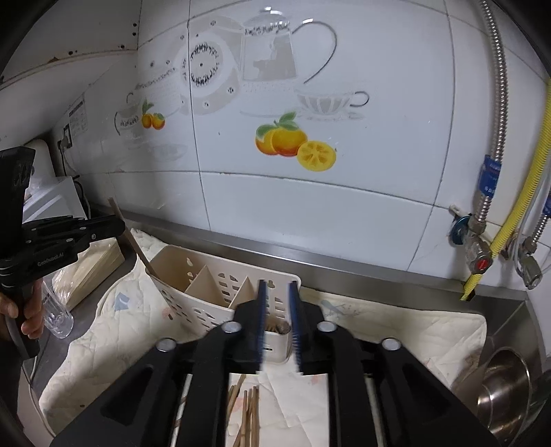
For this image, determine the depth of the spot at pixel (325, 244).
(A) 297 millimetres
(B) 417 millimetres
(A) 297 millimetres
Is the spot at pixel (372, 145) nearer the camera than the spot at pixel (114, 227), or is it the reverse?
(A) the spot at pixel (114, 227)
(B) the spot at pixel (372, 145)
(A) the spot at pixel (114, 227)
How far off is the spot at pixel (450, 217) from whoever took this picture?
(A) 202 millimetres
(B) 106 millimetres
(A) 202 millimetres
Say the depth of the spot at pixel (323, 78).
(A) 177 millimetres
(B) 361 millimetres
(A) 177 millimetres
At what distance from the camera does the spot at pixel (298, 102) appear?
(A) 115 millimetres
(B) 357 millimetres
(C) 202 millimetres
(C) 202 millimetres
